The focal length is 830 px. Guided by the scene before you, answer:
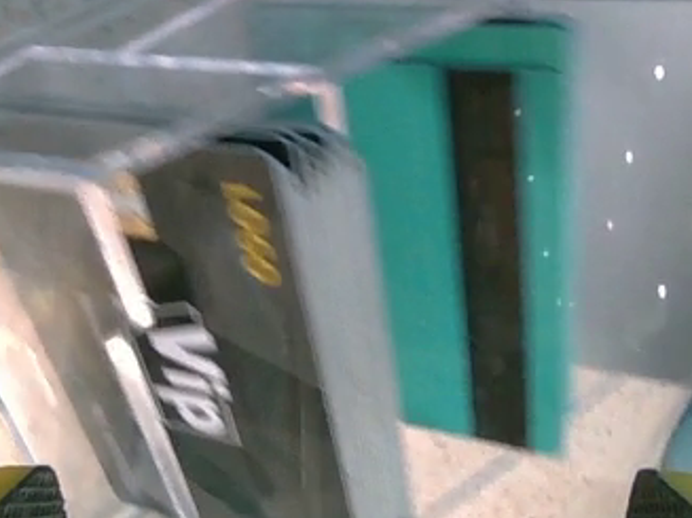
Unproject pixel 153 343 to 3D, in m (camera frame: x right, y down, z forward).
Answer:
(-0.029, 0.013, 0.126)

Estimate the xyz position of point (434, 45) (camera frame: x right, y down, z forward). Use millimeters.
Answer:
(13, -32, 122)

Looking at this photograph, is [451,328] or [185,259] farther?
[451,328]

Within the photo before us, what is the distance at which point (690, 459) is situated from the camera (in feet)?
1.541

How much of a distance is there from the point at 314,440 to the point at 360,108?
0.053 metres

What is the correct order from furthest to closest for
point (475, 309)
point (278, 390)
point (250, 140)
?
point (475, 309), point (278, 390), point (250, 140)

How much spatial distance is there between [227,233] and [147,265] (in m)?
0.015

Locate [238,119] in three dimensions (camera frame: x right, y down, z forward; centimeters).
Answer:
(-1.3, -1.7, 10.1)

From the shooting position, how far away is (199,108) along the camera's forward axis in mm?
103

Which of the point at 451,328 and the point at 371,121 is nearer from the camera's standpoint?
the point at 371,121

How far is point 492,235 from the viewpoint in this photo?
13.8 centimetres

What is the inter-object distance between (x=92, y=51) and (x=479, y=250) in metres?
0.071

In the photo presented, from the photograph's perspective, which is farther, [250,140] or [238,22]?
[238,22]

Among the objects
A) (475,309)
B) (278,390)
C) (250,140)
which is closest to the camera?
(250,140)

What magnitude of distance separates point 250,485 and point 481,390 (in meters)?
0.048

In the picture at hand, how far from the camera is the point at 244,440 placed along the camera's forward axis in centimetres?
13.5

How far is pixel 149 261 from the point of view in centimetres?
11.4

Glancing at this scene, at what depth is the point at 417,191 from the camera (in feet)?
0.454

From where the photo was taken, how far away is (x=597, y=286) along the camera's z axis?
0.163m

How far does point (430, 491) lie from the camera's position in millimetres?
283

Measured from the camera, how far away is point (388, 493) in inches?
5.70

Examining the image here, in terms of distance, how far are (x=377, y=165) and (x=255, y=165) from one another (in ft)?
0.139

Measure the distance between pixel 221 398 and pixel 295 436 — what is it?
1.3cm
